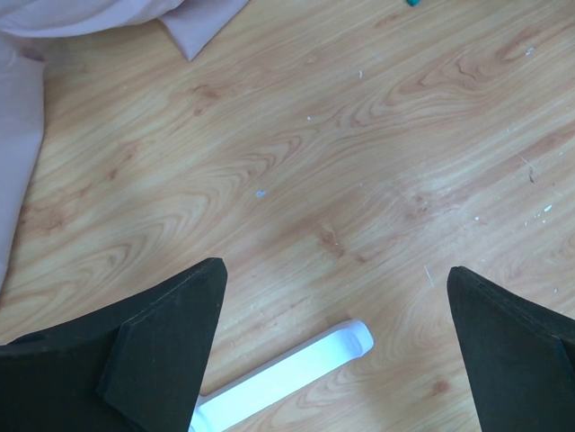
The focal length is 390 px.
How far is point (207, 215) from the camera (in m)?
0.356
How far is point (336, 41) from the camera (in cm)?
36.3
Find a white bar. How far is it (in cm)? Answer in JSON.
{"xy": [343, 342], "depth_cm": 33.7}
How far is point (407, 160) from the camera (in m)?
0.364
